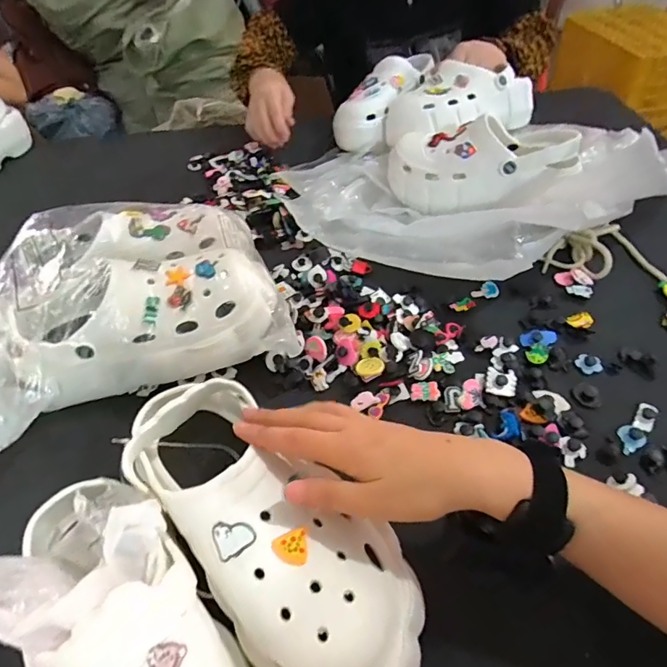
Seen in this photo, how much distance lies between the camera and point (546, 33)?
2.966 ft

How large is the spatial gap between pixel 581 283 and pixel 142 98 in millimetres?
2331

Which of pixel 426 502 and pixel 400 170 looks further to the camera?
pixel 400 170

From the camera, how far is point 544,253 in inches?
22.29

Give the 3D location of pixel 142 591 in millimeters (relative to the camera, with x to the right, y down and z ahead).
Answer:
(-107, 144, 262)

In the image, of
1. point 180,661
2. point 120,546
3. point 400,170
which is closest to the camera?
point 180,661

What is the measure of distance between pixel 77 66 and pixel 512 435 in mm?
2719

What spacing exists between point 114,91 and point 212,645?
2.641 m

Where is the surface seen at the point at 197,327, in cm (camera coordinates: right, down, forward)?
(-13.3, -0.6, 46.0)

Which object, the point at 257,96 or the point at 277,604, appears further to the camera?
the point at 257,96

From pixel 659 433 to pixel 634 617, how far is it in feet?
0.576

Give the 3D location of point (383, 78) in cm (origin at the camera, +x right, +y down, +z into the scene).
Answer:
(8.1, -41.1, 75.9)

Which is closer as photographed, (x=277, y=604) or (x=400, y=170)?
(x=277, y=604)

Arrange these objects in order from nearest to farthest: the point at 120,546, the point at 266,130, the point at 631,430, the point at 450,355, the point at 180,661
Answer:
the point at 180,661 → the point at 120,546 → the point at 631,430 → the point at 450,355 → the point at 266,130

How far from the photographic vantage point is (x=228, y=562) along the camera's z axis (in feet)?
0.969

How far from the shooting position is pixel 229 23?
1.865m

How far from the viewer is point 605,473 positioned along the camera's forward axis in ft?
1.300

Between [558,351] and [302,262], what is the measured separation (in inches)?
12.70

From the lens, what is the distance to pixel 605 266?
21.74 inches

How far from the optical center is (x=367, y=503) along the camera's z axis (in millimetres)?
287

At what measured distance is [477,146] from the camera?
1.971 feet

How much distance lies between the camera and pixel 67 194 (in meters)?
0.803

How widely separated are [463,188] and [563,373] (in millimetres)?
290
